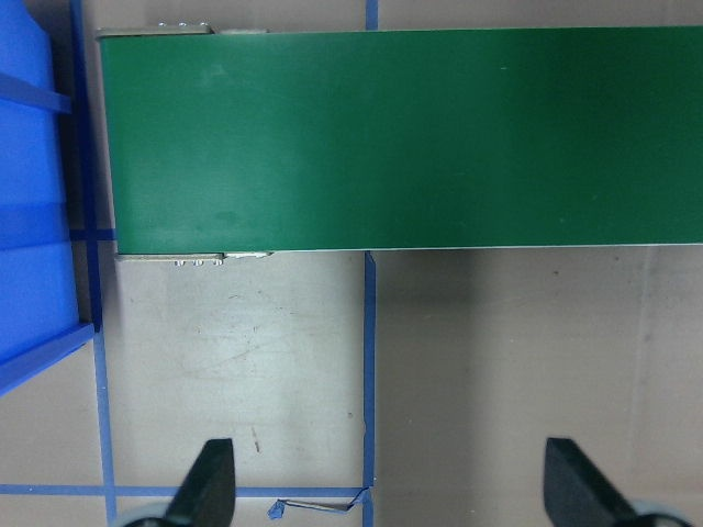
### Could you figure out which of the spot at pixel x=324, y=232 and the spot at pixel x=466, y=348 is farther away?
spot at pixel x=466, y=348

### Camera-to-spot at pixel x=163, y=426 range in cm? Round it. Number only.
46

### Is the spot at pixel x=151, y=254 at less than 20 cm from the camera? Reply YES or NO.
NO.

### How far back from the lens is the spot at pixel x=495, y=133 in cm? Round it. Number only.
36

